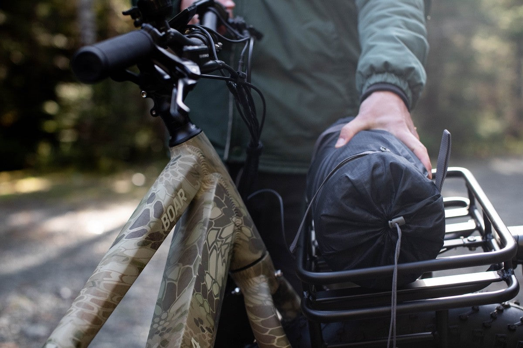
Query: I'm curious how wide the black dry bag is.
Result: 17.4 cm.
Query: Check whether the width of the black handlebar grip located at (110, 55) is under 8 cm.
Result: Yes.
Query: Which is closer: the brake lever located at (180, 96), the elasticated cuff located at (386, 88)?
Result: The brake lever.
